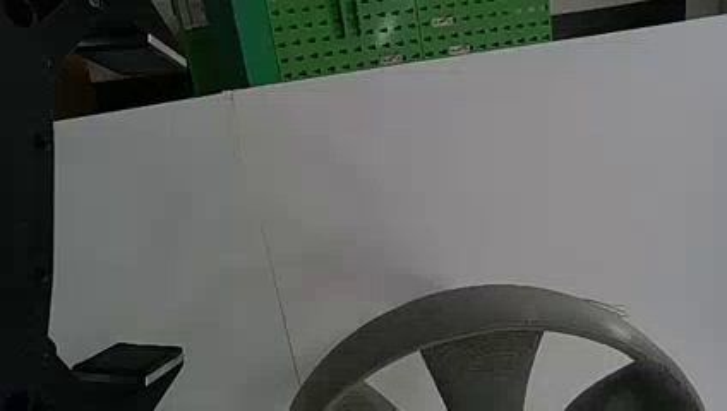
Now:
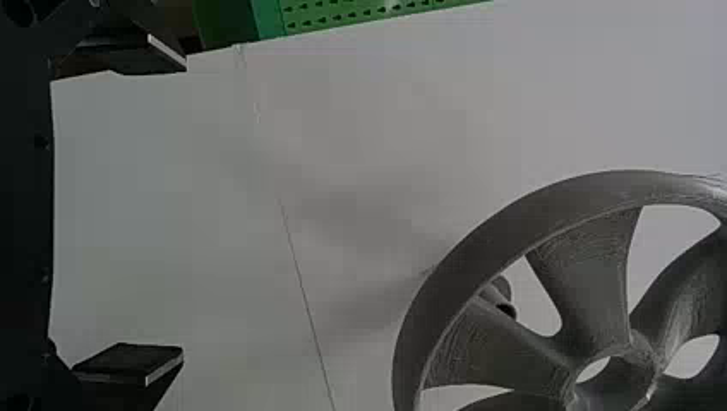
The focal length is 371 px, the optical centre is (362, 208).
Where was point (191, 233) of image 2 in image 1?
[177, 265]
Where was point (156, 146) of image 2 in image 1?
[148, 182]
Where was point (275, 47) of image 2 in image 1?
[263, 93]
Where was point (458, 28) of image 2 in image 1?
[433, 78]
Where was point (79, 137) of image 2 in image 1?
[74, 173]
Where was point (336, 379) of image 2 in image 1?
hidden
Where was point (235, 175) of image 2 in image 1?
[222, 210]
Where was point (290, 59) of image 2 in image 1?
[277, 104]
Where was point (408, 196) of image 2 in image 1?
[387, 232]
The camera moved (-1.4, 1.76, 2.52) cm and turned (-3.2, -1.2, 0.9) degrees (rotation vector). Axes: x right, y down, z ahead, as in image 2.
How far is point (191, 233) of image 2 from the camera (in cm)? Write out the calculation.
Match in image 1: (177, 265)
Lens distortion: small
Without the rotation = (177, 265) rotated by (3.2, 1.2, -0.9) degrees = (189, 246)
Shift in y = 246 − 233 = 13 px
Pixels from centre = 246 − 208 = 38 px
Depth = (focal length × move down − pixels from centre × move ahead) ÷ shift = (371 × 1.76 − 38 × 2.52) ÷ 13 = (652.96 − 95.76) ÷ 13 = 557.2 ÷ 13 = 42.9 cm
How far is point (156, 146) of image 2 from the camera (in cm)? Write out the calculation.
Match in image 1: (148, 182)
Lens distortion: small
Without the rotation = (148, 182) rotated by (3.2, 1.2, -0.9) degrees = (157, 165)
Shift in y = 165 − 146 = 19 px
Pixels from centre = 165 − 208 = -43 px
Depth = (focal length × move down − pixels from centre × move ahead) ÷ shift = (371 × 1.76 − (-43) × 2.52) ÷ 19 = (652.96 − (-108.36)) ÷ 19 = 761.32 ÷ 19 = 40.1 cm
